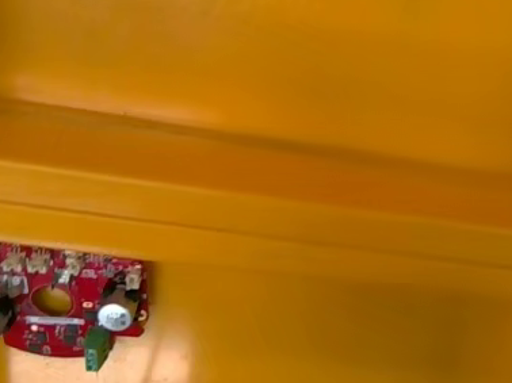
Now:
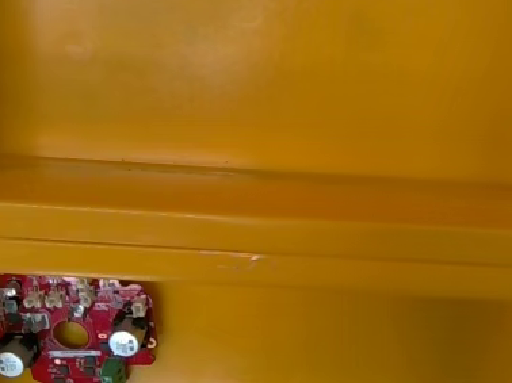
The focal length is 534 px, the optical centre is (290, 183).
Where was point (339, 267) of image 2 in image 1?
[373, 261]
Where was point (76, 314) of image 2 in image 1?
[60, 280]
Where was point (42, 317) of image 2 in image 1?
[21, 280]
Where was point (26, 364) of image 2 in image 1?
[0, 331]
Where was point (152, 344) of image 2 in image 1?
[142, 316]
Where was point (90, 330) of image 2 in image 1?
[74, 298]
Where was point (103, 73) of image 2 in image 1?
[111, 11]
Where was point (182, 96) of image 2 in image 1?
[200, 48]
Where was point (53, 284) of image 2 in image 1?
[36, 247]
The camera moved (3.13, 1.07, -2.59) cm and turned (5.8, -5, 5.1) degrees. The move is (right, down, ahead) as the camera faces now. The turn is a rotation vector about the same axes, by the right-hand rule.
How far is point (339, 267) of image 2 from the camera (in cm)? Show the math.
Same point in image 1: (373, 261)
Lens distortion: small
With the camera's turn undone = (373, 261) rotated by (-5.8, 5, -5.1) degrees = (433, 309)
Parallax in x = 433 − 339 = 94 px
Pixels from centre = 433 − 290 = 143 px
Depth = (focal length × move right − pixels from centre × move ahead) ÷ parallax = (534 × 3.13 − 143 × (-2.59)) ÷ 94 = (1671.42 − (-370.37)) ÷ 94 = 2041.79 ÷ 94 = 21.7 cm
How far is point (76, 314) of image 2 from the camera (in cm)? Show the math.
Same point in image 1: (60, 280)
Lens distortion: small
With the camera's turn undone = (60, 280) rotated by (-5.8, 5, -5.1) degrees = (120, 351)
Parallax in x = 120 − 76 = 44 px
Pixels from centre = 120 − 290 = -170 px
Depth = (focal length × move right − pixels from centre × move ahead) ÷ parallax = (534 × 3.13 − (-170) × (-2.59)) ÷ 44 = (1671.42 − 440.3) ÷ 44 = 1231.12 ÷ 44 = 28.0 cm
